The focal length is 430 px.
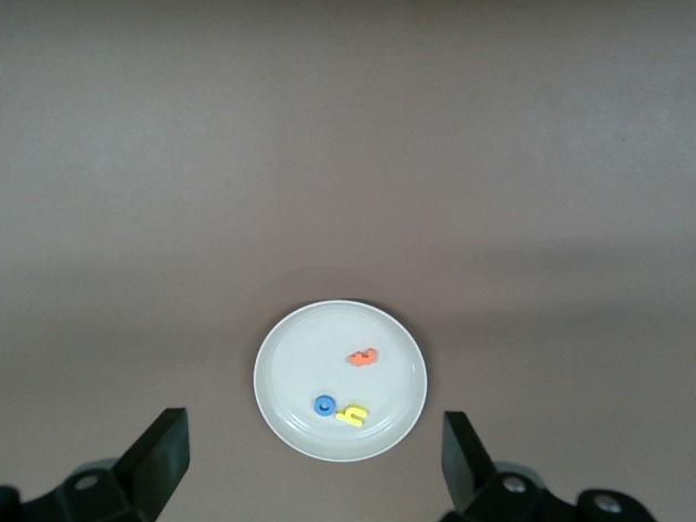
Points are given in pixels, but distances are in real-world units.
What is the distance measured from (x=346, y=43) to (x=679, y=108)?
1.168ft

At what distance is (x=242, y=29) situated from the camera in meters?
0.455

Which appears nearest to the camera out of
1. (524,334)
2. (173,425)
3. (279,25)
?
(173,425)

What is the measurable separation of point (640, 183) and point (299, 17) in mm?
406

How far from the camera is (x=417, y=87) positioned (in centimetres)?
45.8

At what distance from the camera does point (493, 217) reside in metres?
0.477

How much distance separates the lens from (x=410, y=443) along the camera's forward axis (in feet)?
1.729

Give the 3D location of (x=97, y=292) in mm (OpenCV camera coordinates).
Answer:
(-298, 37, 511)

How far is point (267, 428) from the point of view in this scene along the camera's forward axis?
0.532 metres

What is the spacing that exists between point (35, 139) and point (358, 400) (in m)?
0.477

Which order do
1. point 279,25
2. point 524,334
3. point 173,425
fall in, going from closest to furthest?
point 173,425 < point 279,25 < point 524,334

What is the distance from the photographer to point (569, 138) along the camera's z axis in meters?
0.459

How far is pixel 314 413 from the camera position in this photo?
0.522 metres

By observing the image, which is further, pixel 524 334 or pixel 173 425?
pixel 524 334

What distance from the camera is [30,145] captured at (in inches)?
19.08

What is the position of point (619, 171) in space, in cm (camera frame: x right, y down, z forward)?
(29.3, -9.6, 46.3)

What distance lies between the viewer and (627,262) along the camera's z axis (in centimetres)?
47.9

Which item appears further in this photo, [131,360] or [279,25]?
[131,360]

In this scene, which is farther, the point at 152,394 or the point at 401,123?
the point at 152,394

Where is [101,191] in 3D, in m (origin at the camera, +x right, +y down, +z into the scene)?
(-0.282, -0.079, 0.490)

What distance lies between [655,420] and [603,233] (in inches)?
9.37

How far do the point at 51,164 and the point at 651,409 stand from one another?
2.469ft

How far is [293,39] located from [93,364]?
0.449 meters
